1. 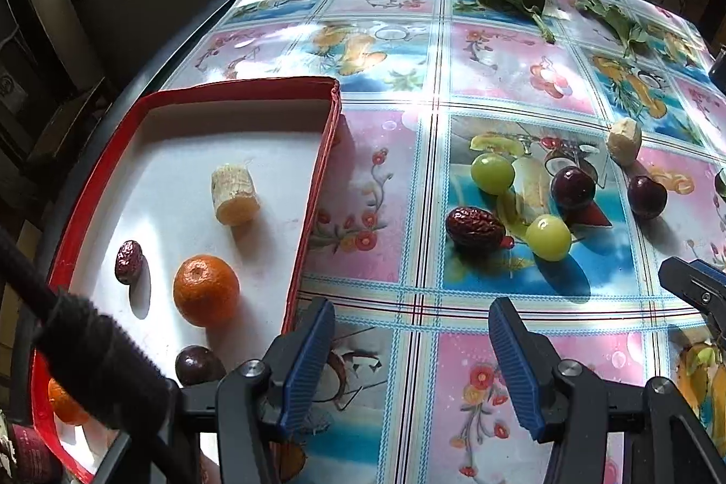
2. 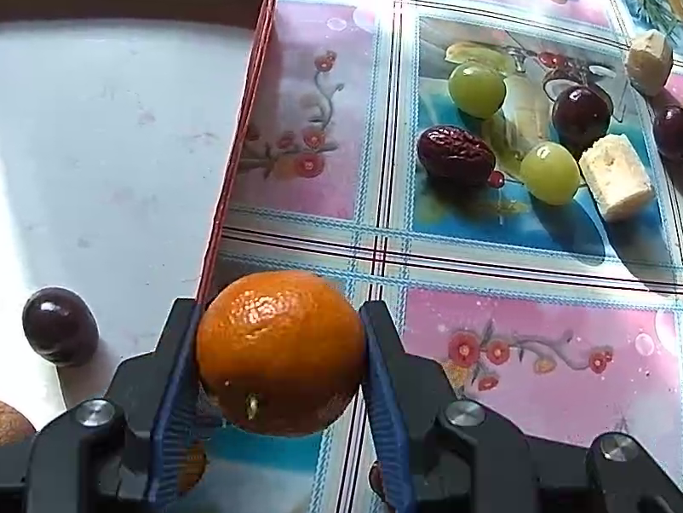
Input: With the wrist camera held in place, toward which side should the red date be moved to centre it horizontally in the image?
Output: left
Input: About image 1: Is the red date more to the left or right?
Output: right
